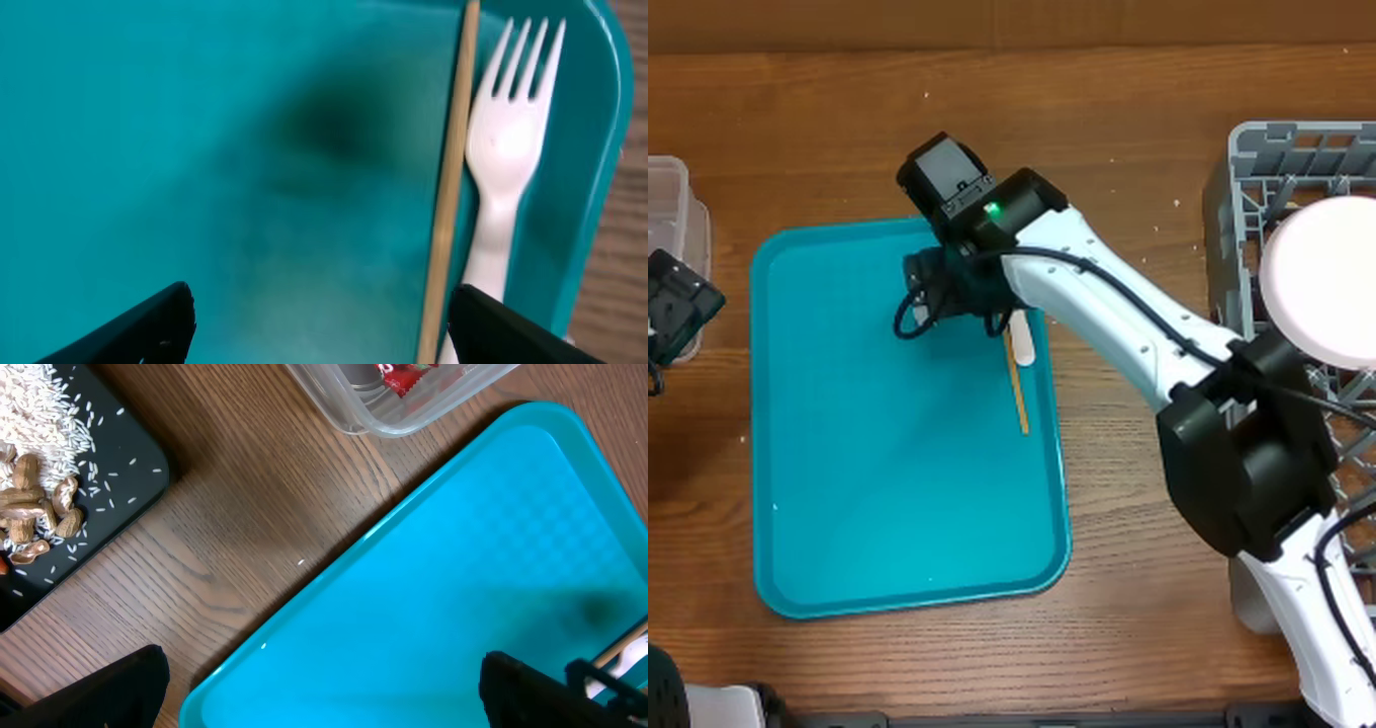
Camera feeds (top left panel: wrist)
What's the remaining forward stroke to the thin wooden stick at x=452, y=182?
Along the gripper's pointing direction, the thin wooden stick at x=452, y=182 lies ahead of the fingertips by 3.9 cm.
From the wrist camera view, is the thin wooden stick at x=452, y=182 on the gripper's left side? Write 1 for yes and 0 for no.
0
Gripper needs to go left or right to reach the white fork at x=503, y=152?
From the hand's current position, the white fork at x=503, y=152 is to the right.
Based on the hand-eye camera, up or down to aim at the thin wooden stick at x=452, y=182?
In image space, the end effector points at the thin wooden stick at x=452, y=182 after moving up.
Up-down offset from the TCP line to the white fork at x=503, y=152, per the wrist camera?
Looking through the wrist camera, the vertical separation between the gripper's forward line and the white fork at x=503, y=152 is 3.3 cm up.
